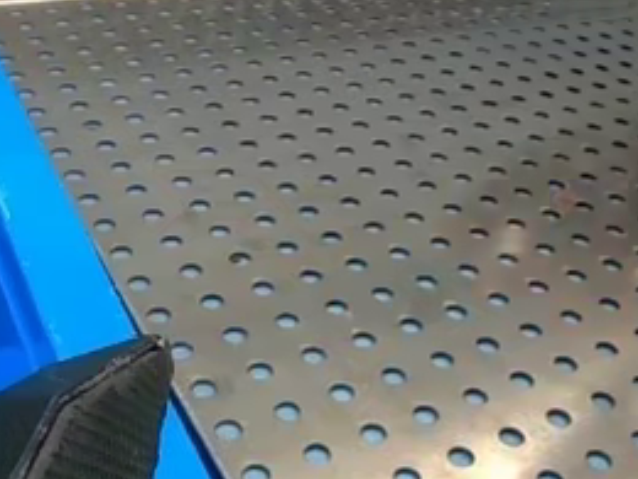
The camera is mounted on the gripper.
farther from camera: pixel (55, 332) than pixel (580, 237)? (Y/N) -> N
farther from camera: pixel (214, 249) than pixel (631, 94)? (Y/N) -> N
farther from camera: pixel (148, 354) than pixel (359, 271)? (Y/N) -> N
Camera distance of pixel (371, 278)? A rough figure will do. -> 31 cm
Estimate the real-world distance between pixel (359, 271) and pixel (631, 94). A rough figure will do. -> 20 cm
